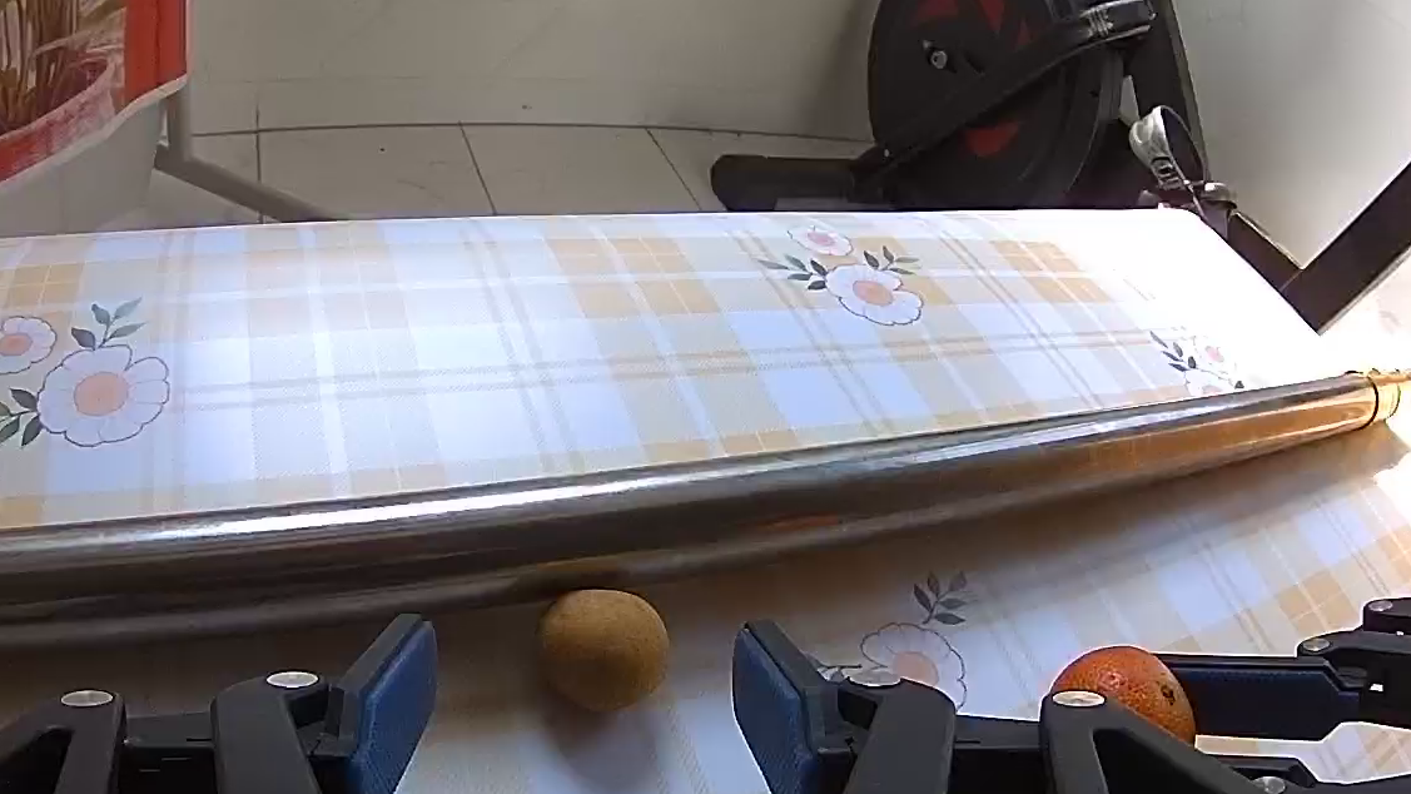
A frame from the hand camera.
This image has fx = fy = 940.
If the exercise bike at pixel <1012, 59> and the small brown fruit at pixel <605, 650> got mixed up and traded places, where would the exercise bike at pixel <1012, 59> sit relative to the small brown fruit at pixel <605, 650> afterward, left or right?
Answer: left
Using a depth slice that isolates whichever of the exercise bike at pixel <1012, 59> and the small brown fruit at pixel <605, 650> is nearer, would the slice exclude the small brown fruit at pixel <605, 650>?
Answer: no
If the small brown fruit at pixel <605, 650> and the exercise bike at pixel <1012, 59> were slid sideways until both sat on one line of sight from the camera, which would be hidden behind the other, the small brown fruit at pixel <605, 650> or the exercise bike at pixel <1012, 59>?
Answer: the exercise bike
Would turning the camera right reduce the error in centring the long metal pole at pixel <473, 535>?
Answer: no
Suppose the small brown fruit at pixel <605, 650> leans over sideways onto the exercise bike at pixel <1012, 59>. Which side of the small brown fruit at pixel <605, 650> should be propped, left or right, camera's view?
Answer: right
